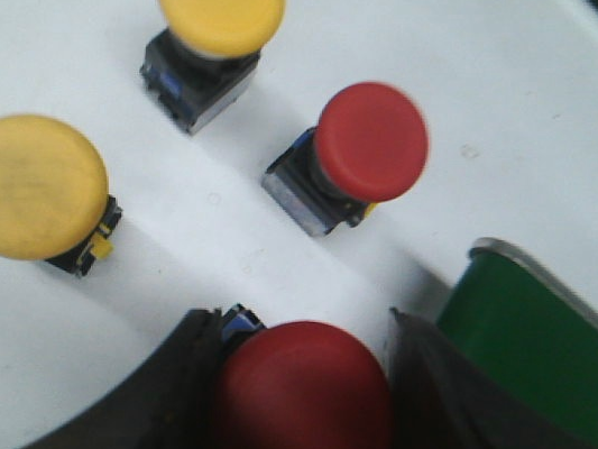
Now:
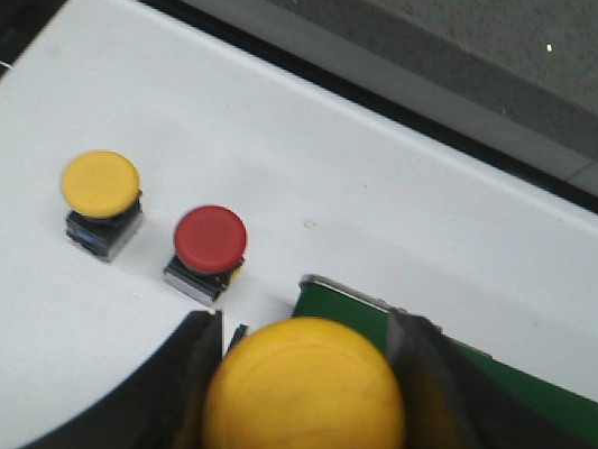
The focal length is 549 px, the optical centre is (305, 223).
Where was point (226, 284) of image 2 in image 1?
[359, 217]
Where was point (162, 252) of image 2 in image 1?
[265, 138]
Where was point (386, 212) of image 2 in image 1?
[575, 163]
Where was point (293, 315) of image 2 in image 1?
[461, 295]
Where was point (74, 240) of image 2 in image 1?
[149, 86]
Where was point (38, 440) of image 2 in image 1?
on the gripper
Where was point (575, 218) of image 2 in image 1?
out of view
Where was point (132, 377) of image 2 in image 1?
on the gripper
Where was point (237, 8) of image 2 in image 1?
out of view
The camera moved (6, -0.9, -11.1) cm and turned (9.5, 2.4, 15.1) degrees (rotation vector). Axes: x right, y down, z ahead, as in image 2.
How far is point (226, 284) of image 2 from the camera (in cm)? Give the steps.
In image 1: (359, 217)
Lens distortion: small
With the camera's turn undone = (359, 217) rotated by (-9.5, -2.4, -15.1) degrees = (345, 297)
Parallax in x = 345 - 226 = 119 px
Pixels from centre = 345 - 305 = 40 px
Depth = (focal length * move right - pixels from centre * move ahead) / parallax = (549 * 6 - 40 * (-11.1)) / 119 = (3294 - (-444)) / 119 = 3738 / 119 = 31.4 cm
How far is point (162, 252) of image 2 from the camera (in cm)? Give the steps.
In image 1: (265, 138)
Lens distortion: small
With the camera's turn undone = (265, 138) rotated by (-9.5, -2.4, -15.1) degrees = (234, 245)
Parallax in x = 234 - 162 = 72 px
Pixels from centre = 234 - 305 = -71 px
Depth = (focal length * move right - pixels from centre * move ahead) / parallax = (549 * 6 - (-71) * (-11.1)) / 72 = (3294 - 788.1) / 72 = 2505.9 / 72 = 34.8 cm
